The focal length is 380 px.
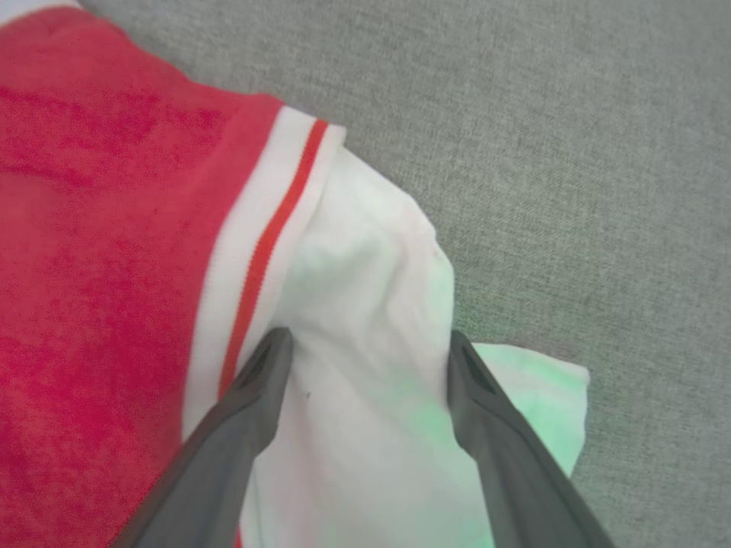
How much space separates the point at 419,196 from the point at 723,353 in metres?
0.136

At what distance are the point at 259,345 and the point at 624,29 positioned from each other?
18.1 cm

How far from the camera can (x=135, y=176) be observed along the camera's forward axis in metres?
0.094

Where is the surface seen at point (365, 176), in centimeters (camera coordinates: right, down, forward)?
(0.0, -2.7, 10.5)

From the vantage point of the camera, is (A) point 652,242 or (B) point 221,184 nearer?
(B) point 221,184

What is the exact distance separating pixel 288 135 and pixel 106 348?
7.0 centimetres

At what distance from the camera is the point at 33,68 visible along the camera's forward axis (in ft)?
0.301

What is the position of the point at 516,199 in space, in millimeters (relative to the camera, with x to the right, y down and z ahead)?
(51, -25, 128)

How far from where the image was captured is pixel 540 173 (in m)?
0.131

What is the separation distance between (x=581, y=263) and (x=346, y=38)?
109 millimetres

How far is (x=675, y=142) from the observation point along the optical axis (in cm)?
14.7

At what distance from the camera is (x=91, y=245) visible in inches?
3.55

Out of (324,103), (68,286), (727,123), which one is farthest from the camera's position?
(727,123)

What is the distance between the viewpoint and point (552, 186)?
0.132 m

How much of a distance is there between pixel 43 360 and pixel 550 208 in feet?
0.501

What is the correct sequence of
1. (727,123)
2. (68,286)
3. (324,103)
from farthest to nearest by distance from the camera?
(727,123) → (324,103) → (68,286)

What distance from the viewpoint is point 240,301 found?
0.094 m

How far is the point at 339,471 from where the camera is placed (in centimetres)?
9.8

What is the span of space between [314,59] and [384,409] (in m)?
0.107

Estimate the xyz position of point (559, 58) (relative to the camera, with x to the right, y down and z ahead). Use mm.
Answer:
(71, -79, 139)

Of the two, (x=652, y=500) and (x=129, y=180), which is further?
(x=652, y=500)

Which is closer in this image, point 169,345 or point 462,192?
point 169,345

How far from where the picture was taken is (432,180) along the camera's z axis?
12.2 cm
